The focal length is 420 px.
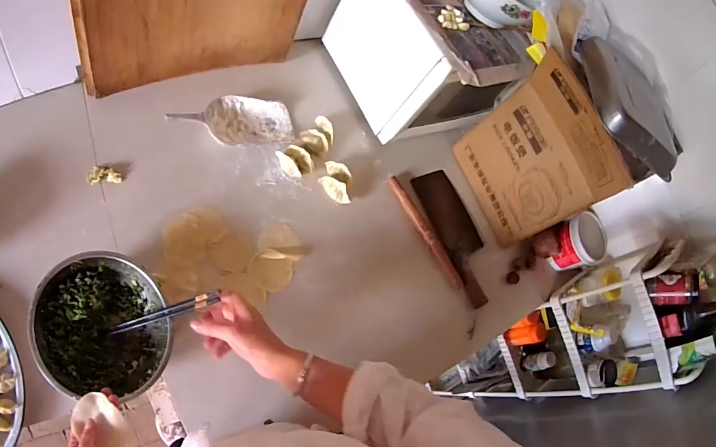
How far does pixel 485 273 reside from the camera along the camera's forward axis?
867 mm

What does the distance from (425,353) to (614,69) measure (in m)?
0.61

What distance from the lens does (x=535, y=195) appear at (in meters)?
0.79

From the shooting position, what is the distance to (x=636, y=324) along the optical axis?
863mm

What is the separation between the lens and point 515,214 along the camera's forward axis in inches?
33.37

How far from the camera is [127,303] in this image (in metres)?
0.57

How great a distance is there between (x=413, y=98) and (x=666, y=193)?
24.45 inches

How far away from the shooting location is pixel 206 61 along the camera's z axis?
2.463 ft

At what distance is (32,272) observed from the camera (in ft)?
1.71

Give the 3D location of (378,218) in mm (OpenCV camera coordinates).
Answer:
(38, -10, 799)

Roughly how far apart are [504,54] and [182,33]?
23.31 inches

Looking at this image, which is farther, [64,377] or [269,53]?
[269,53]

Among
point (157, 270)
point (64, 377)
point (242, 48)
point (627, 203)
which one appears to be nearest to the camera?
point (64, 377)

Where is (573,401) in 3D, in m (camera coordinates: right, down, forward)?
(0.567, 0.458, 0.917)

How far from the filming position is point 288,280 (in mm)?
695

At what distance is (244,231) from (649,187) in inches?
34.57

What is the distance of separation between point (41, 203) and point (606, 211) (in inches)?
47.63

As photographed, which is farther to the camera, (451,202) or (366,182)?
(451,202)

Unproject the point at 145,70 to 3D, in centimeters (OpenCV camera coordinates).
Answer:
(-40.1, -29.6, 68.7)

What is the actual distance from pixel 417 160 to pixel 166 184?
1.711 feet

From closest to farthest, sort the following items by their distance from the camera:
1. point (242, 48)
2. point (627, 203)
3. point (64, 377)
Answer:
point (64, 377) → point (242, 48) → point (627, 203)

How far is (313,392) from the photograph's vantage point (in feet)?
1.54

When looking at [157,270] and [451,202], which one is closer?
[157,270]
